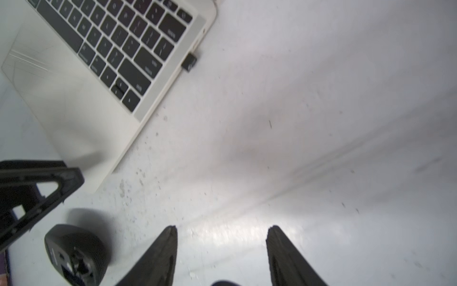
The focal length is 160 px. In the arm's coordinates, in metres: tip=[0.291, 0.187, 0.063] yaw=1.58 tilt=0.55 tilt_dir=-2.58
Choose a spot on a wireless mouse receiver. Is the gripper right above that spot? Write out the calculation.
Wireless mouse receiver: at (189, 62)
Spot straight below the gripper: (240, 203)
Error right in the picture ≈ -0.047 m
Error up in the picture ≈ 0.119 m
Picture right, in the arm's axes = (cos(yaw), sin(yaw)) = (cos(1.58), sin(1.58)) = (-0.009, 1.000)
Picture up, in the arm's axes = (-sin(yaw), cos(yaw)) = (-1.000, -0.009)
Move = error right × picture right + error up × picture up = -0.047 × (-0.009, 1.000) + 0.119 × (-1.000, -0.009) = (-0.119, -0.048) m
New position = tip + move = (0.291, 0.187) + (-0.119, -0.048) = (0.172, 0.139) m
Distance to move = √((-0.119)² + (-0.048)²) = 0.128 m
Lined up (within 0.02 m)? 0.128 ≥ 0.02, so no
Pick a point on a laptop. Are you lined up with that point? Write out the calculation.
Laptop: at (81, 104)
Spot straight below the gripper: (240, 203)
Error right in the picture ≈ -0.189 m
Error up in the picture ≈ 0.092 m
Picture right, in the arm's axes = (cos(yaw), sin(yaw)) = (cos(1.58), sin(1.58)) = (-0.009, 1.000)
Picture up, in the arm's axes = (-sin(yaw), cos(yaw)) = (-1.000, -0.009)
Move = error right × picture right + error up × picture up = -0.189 × (-0.009, 1.000) + 0.092 × (-1.000, -0.009) = (-0.090, -0.190) m
New position = tip + move = (0.291, 0.187) + (-0.090, -0.190) = (0.201, -0.003) m
Distance to move = √((-0.090)² + (-0.190)²) = 0.210 m
Lined up (within 0.02 m)? 0.210 ≥ 0.02, so no
